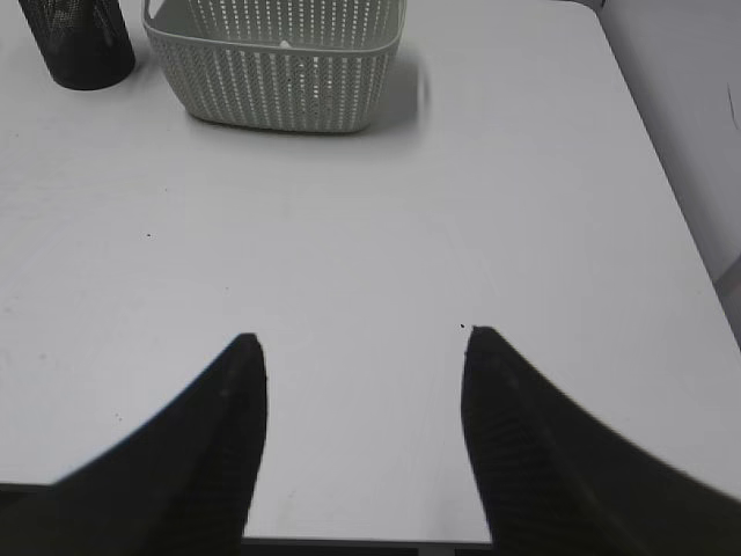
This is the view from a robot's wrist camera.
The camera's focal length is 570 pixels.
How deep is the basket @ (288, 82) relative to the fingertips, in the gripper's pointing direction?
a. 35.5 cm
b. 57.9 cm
a. 35.5 cm

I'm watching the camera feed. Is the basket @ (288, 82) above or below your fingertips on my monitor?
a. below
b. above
b. above

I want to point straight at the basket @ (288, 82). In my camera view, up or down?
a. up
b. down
a. up

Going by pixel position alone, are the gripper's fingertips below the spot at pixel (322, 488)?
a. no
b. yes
a. no

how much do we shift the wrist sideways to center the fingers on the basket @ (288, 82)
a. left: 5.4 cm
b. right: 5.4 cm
a. left: 5.4 cm

